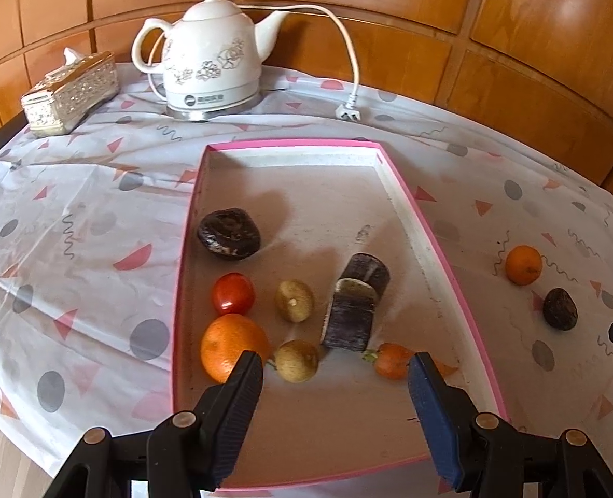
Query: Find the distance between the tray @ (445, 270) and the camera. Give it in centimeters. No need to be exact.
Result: About 22 centimeters.
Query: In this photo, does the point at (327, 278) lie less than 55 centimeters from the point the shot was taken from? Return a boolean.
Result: true
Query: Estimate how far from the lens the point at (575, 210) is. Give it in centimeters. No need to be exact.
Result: Approximately 35 centimeters.
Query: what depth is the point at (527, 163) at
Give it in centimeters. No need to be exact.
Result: About 41 centimeters from the camera.
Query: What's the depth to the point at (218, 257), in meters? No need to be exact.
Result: Maybe 0.24 meters.
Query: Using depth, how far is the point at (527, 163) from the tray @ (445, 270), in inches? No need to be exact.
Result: ~14 inches
